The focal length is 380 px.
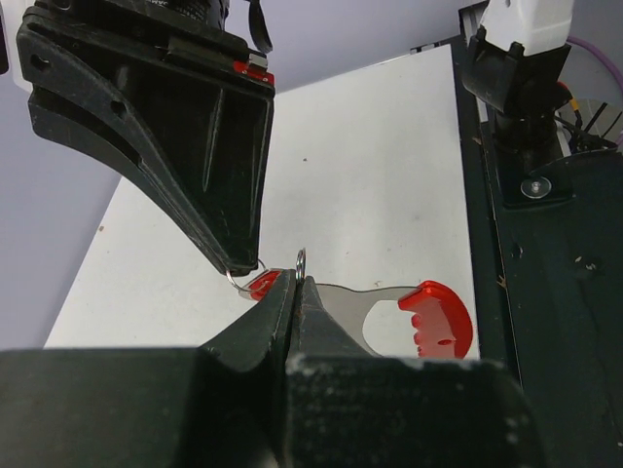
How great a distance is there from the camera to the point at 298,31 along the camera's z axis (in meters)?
0.69

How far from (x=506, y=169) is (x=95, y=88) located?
44.3 centimetres

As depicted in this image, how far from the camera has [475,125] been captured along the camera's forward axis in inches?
20.43

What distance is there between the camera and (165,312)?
1.897ft

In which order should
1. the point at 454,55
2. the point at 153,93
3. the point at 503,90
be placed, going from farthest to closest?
the point at 454,55 > the point at 503,90 > the point at 153,93

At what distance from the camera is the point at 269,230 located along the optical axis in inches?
22.59

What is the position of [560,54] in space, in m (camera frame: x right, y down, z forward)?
(0.228, -0.167, 0.343)

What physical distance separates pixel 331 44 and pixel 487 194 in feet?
1.40

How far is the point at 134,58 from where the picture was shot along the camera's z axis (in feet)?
0.49

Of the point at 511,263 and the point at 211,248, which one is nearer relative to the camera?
the point at 211,248

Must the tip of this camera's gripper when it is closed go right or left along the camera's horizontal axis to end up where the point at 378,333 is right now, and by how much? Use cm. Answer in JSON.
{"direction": "right", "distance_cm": 8.1}

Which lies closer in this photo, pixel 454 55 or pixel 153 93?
pixel 153 93

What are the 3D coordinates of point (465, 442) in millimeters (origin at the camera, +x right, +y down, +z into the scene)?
(12, 16, 29)

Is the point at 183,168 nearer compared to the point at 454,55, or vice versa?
the point at 183,168

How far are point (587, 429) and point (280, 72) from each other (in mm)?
727

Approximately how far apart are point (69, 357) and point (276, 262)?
505 mm

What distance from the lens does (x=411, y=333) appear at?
0.41 meters

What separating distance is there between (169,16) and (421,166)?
1.371 feet

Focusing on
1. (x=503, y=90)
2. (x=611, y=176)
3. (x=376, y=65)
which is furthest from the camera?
(x=376, y=65)

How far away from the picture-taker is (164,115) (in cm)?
15.4

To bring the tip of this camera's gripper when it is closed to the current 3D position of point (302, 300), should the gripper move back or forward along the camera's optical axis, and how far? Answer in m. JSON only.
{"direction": "back", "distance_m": 0.037}

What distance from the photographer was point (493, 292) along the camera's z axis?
1.315 ft

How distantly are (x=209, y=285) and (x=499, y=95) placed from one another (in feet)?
1.45

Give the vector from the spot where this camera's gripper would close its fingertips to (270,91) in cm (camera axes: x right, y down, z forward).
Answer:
(-1.3, -8.4, 2.4)

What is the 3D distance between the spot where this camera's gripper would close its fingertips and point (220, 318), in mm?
408

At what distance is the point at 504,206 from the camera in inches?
17.28

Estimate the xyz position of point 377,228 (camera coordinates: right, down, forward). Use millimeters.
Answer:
(88, -13, 497)
